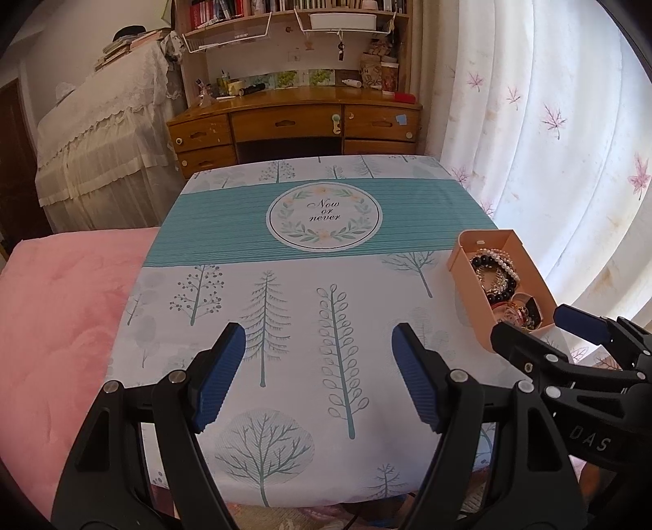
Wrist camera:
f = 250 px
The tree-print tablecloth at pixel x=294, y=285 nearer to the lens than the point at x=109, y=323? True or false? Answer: True
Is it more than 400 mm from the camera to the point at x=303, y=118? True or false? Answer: True
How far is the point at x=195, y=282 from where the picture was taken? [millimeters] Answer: I'd say 336 mm.
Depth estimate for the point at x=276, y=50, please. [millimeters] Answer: Somewhere near 1107 mm.
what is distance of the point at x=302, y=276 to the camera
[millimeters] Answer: Approximately 338 mm.
